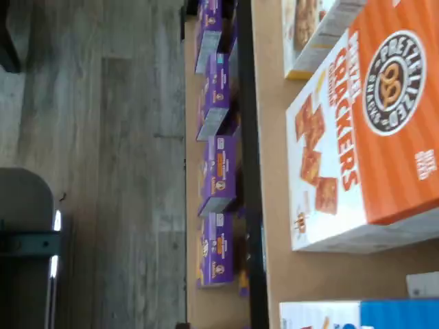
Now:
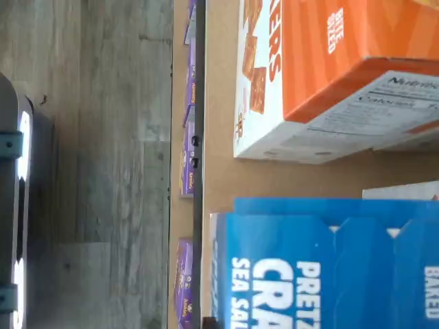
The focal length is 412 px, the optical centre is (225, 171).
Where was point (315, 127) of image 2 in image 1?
[391, 228]
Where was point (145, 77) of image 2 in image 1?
[159, 171]
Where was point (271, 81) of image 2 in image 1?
[346, 190]
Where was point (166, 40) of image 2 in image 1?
[178, 137]
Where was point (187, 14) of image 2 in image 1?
[201, 115]
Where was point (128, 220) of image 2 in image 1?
[143, 313]
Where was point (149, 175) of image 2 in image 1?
[164, 266]
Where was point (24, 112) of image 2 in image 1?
[57, 211]
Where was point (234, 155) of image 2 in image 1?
[294, 249]
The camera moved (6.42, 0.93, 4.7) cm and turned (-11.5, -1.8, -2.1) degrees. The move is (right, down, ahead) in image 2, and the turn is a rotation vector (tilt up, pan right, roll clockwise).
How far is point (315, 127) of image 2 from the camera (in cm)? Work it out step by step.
In image 1: (391, 228)
Lens distortion: small
Corrected for the turn = (391, 228) rotated by (11.5, 1.8, 2.1) degrees = (404, 151)
Shift in x = 404 − 315 = 89 px
Pixels from centre = 404 − 225 = 179 px
Depth = (focal length × move right − pixels from centre × move ahead) ÷ shift = (412 × 6.42 − 179 × 4.7) ÷ 89 = (2645.04 − 841.3) ÷ 89 = 1803.74 ÷ 89 = 20.3 cm
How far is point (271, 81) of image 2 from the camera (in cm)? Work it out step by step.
In image 1: (346, 190)
Lens distortion: small
Corrected for the turn = (346, 190) rotated by (11.5, 1.8, 2.1) degrees = (362, 111)
Shift in x = 362 − 271 = 91 px
Pixels from centre = 362 − 225 = 137 px
Depth = (focal length × move right − pixels from centre × move ahead) ÷ shift = (412 × 6.42 − 137 × 4.7) ÷ 91 = (2645.04 − 643.9) ÷ 91 = 2001.14 ÷ 91 = 22.0 cm
